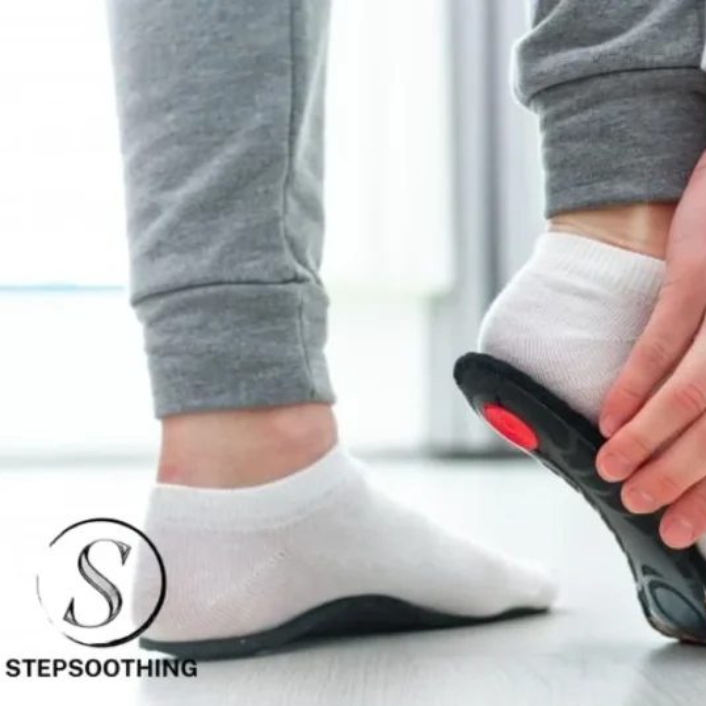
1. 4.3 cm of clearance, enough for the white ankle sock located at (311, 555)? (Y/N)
N.
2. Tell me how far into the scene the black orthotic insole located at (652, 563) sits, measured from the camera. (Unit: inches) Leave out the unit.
40.7
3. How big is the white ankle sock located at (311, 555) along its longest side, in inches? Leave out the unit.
8.5
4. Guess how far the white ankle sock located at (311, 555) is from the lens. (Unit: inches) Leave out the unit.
43.1
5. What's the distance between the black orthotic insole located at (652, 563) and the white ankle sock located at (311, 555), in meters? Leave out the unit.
0.191
